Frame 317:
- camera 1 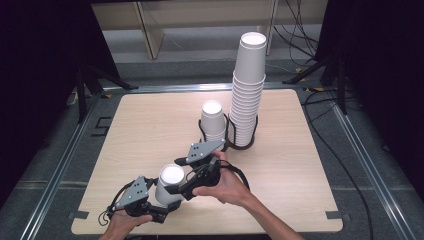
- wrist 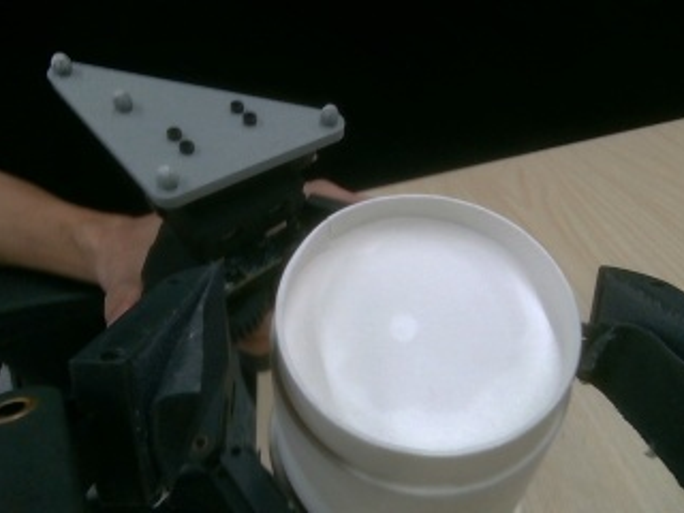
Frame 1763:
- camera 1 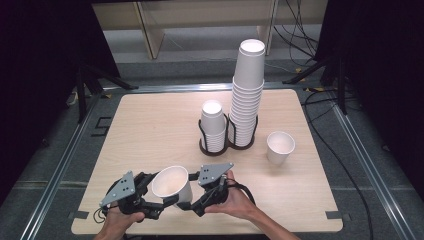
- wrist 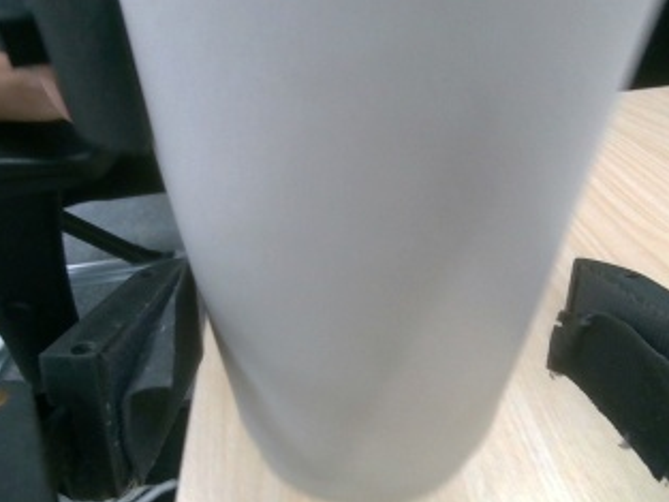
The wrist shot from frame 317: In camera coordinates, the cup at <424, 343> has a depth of 0.100 meters.
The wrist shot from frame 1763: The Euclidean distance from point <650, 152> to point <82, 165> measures 0.389 meters.
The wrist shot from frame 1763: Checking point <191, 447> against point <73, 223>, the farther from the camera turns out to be point <73, 223>.
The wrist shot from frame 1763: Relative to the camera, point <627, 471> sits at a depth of 0.169 meters.
